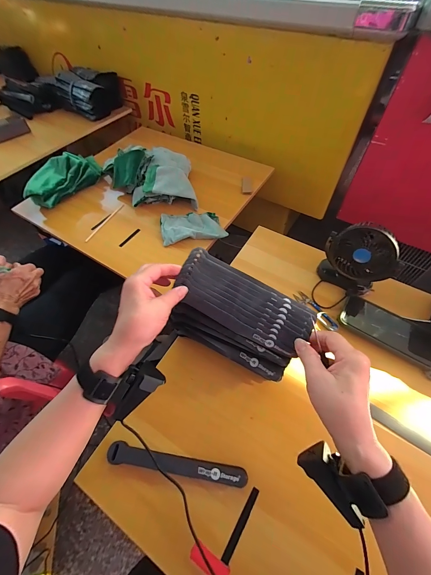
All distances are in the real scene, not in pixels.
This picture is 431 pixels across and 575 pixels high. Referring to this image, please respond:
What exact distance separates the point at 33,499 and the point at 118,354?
17.5 cm

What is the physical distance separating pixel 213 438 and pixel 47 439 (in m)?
0.234

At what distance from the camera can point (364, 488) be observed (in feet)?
0.830

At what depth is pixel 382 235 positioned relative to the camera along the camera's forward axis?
439 millimetres

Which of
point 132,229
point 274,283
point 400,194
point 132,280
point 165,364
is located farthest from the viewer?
point 400,194

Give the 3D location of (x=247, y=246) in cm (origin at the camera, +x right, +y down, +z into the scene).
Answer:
(7.5, -9.9, 61.1)

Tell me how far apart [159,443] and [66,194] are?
2.415 ft

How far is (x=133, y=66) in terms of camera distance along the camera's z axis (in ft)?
3.099

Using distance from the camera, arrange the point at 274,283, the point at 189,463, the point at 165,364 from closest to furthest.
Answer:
the point at 189,463, the point at 165,364, the point at 274,283

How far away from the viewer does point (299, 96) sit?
2.413 feet

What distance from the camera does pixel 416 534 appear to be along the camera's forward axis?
23.6cm

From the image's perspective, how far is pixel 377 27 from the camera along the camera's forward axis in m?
0.533

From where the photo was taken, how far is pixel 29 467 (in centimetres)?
28.7

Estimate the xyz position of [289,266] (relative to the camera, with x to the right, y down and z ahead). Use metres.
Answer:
(0.167, -0.051, 0.587)

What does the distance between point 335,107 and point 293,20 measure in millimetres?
232

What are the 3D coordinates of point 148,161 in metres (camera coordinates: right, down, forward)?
(-0.204, -0.385, 0.761)

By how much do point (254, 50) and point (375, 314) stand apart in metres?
1.028

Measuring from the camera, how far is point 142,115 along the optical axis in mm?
1070

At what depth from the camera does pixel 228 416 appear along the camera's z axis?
1.428ft

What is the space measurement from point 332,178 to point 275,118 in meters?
0.275

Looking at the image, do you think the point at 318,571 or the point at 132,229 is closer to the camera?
the point at 318,571

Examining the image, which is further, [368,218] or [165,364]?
[368,218]

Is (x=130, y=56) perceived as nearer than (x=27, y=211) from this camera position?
No
